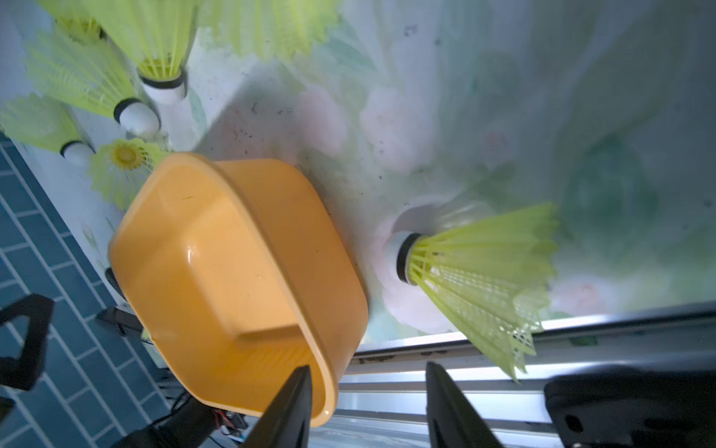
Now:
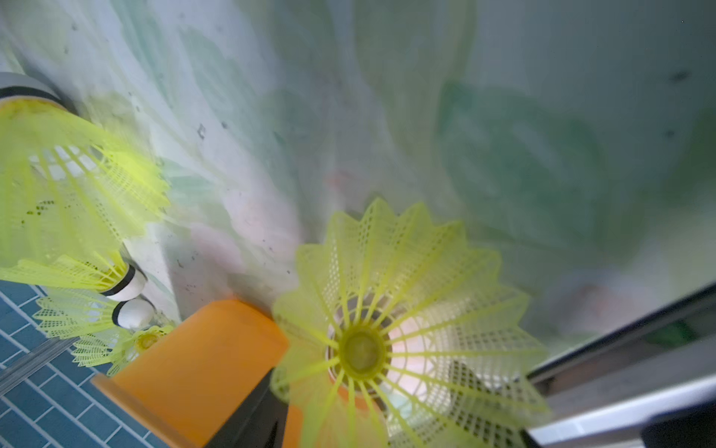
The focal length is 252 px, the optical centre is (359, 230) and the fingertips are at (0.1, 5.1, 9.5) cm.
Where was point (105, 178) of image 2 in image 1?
out of view
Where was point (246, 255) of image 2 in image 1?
[350, 143]
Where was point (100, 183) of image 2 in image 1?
out of view
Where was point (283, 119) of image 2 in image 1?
[492, 75]
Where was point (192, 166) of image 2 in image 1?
[370, 46]
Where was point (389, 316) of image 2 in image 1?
[449, 251]
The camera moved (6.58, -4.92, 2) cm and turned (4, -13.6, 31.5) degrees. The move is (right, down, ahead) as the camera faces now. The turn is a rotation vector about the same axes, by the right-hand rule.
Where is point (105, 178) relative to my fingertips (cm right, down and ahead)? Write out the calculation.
Match in image 1: out of view, so can't triangulate
Depth by eye ≈ 13.1 cm
Right of the camera = (x - centre x) × depth / focal length = (105 - 359) × 13.1 / 252 = -13.2 cm
Down from the camera = (y - centre y) × depth / focal length = (178 - 230) × 13.1 / 252 = -2.7 cm
Offset = (right, down, depth) - fingertips = (-13.2, -2.7, 13.1) - (0.1, 5.1, 9.5) = (-13.3, -7.8, 3.6) cm
Would the fingertips close on that exact spot? no
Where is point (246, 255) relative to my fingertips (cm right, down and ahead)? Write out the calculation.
Match in image 1: (350, 143)
Lens distortion: small
Corrected for the turn = (350, 143) rotated by (-4, 13.6, -31.5) degrees = (368, 163)
Parallax in x = 368 - 246 = 122 px
Pixels from centre = 368 - 359 = 9 px
Depth = (focal length × move right - pixels from centre × move ahead) / parallax = (252 × 6.58 - 9 × 2) / 122 = (1658.16 - 18) / 122 = 1640.16 / 122 = 13.4 cm
Right of the camera = (x - centre x) × depth / focal length = (246 - 359) × 13.4 / 252 = -6.0 cm
Down from the camera = (y - centre y) × depth / focal length = (255 - 230) × 13.4 / 252 = 1.3 cm
Offset = (right, down, depth) - fingertips = (-6.0, 1.3, 13.4) - (0.1, 5.1, 9.5) = (-6.1, -3.8, 3.9) cm
Would the fingertips close on that exact spot? no
